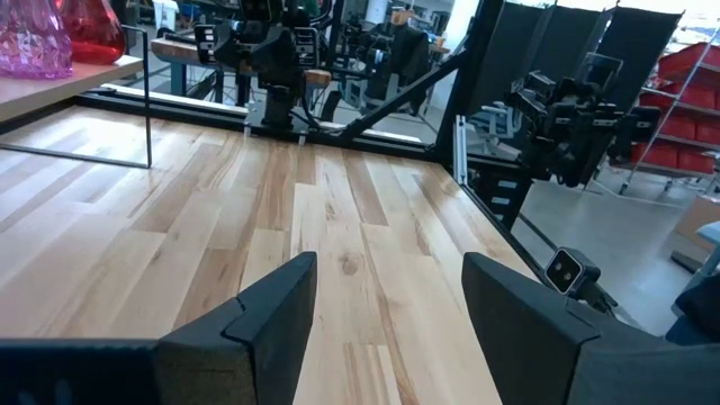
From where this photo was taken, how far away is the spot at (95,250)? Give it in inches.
13.6
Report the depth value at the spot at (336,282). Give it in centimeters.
37.9
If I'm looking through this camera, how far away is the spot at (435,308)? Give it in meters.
0.375
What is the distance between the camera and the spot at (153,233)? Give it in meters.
0.386
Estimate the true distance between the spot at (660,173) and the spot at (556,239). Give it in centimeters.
227.4
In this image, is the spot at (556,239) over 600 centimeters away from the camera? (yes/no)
no
